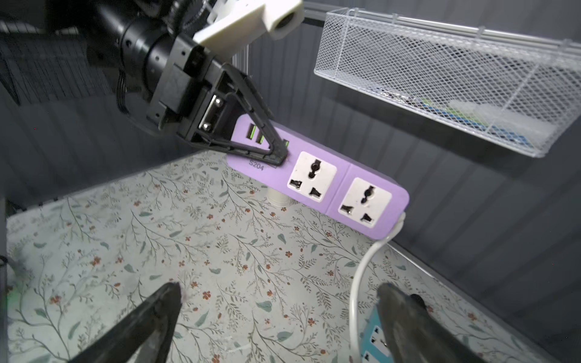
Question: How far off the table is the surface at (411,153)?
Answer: Its height is 227 millimetres.

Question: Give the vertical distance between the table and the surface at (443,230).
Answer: Its height is 98 millimetres.

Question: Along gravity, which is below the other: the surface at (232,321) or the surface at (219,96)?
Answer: The surface at (232,321) is lower.

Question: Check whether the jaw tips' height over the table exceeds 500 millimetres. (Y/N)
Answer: N.

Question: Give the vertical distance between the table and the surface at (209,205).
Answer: It's 0 millimetres up.

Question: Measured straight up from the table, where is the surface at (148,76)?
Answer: Its height is 395 millimetres.

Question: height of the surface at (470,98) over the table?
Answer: Its height is 374 millimetres.

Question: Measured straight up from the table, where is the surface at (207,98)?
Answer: It's 392 millimetres up.

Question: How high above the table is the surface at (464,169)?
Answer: It's 245 millimetres up.

